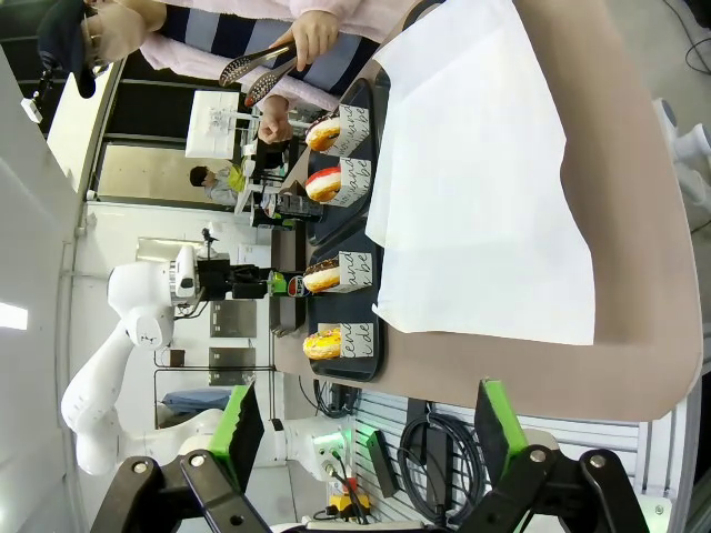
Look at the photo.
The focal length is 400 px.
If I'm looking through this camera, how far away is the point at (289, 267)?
106.3 centimetres
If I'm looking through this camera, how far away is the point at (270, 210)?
100.3 centimetres
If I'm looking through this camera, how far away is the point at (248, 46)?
77.2 centimetres
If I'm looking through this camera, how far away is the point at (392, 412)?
85.3 centimetres
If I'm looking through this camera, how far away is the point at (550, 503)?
8.2 centimetres
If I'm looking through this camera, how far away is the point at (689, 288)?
19.9 centimetres
